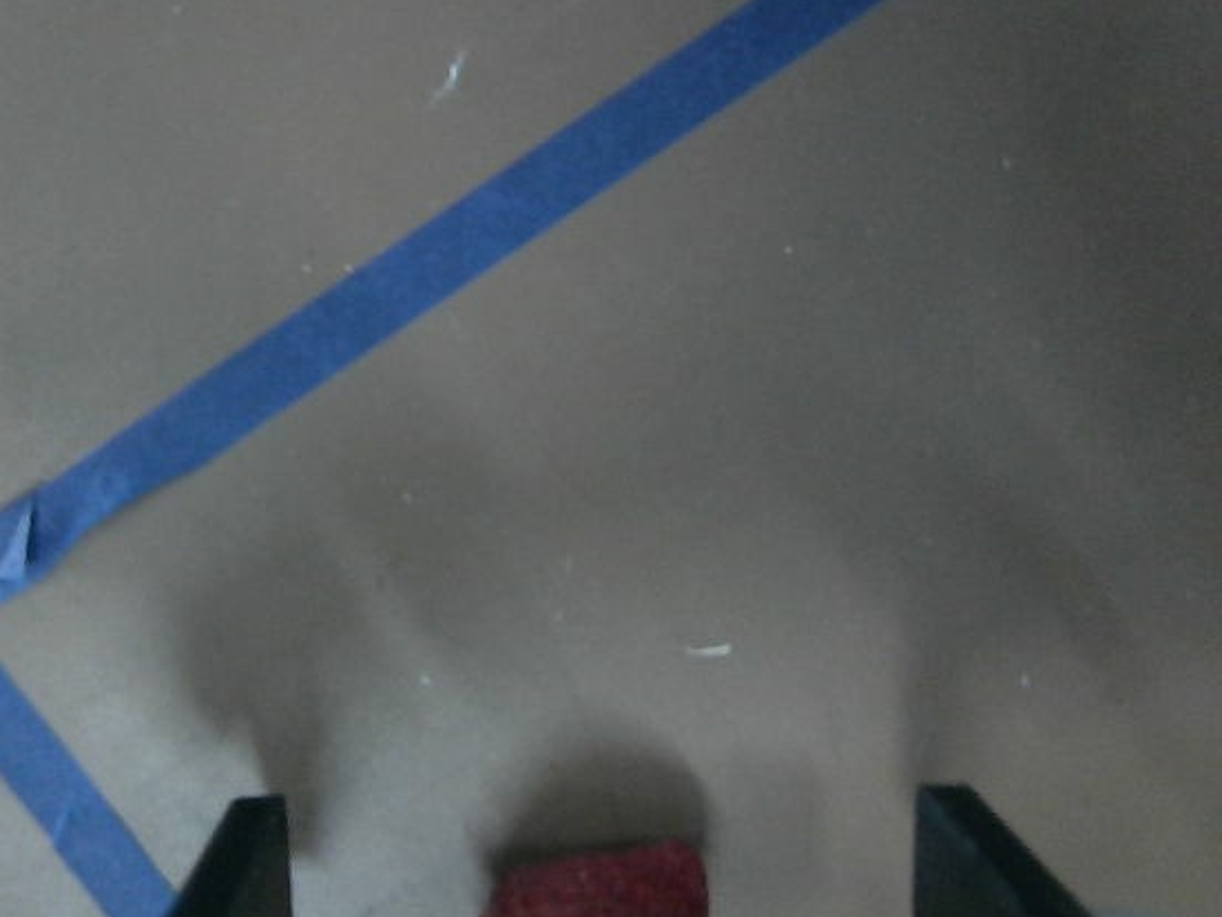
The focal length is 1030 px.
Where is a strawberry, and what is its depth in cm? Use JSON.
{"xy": [625, 911], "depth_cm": 13.3}
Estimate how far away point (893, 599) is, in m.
0.150
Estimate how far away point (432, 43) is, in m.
0.136
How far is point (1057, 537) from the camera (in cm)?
15.1
